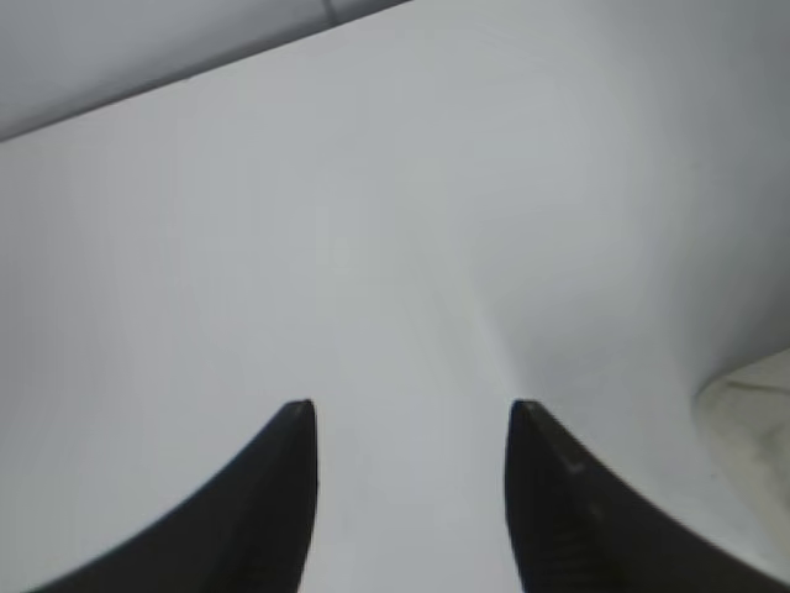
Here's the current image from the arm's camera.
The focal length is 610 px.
How far are you from the bag at (752,408)? Measure from the fingertips.
[A] 0.347 m
[B] 0.761 m
Answer: [A]
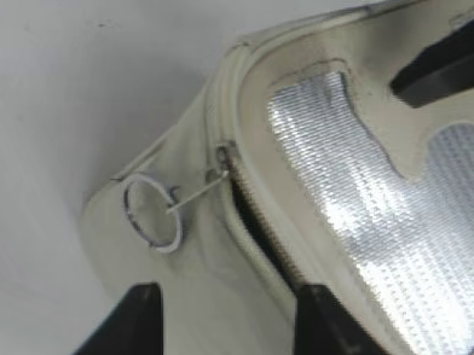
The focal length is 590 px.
How far are you from the zipper at (259,237)? Measure from the fingertips.
[A] 0.062 m
[B] 0.040 m
Answer: [A]
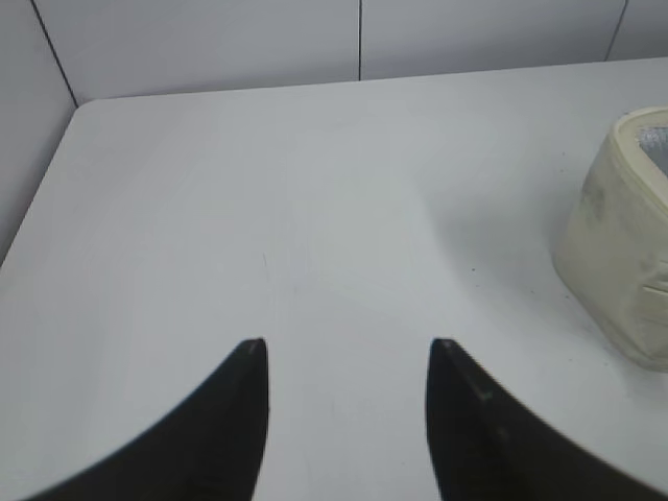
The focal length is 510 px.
How far are you from the bag at (616,256)? Measure from the fingertips.
[A] 0.694 m
[B] 0.321 m
Answer: [B]
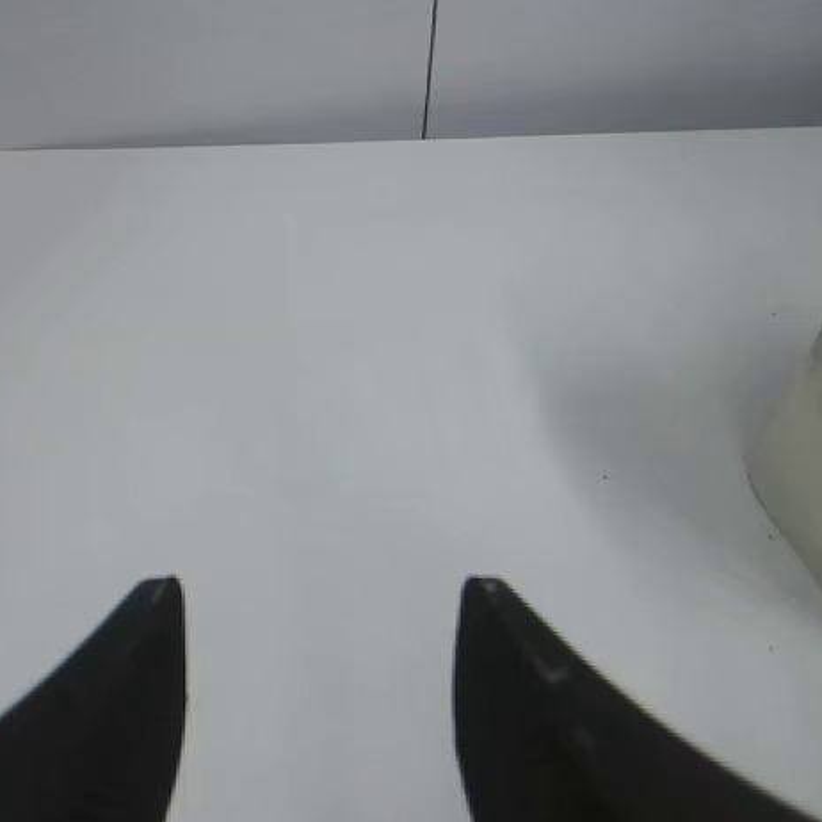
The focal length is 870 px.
How far are you from the bag at (817,481)? Measure from the fingertips.
[A] 0.345 m
[B] 0.546 m
Answer: [A]
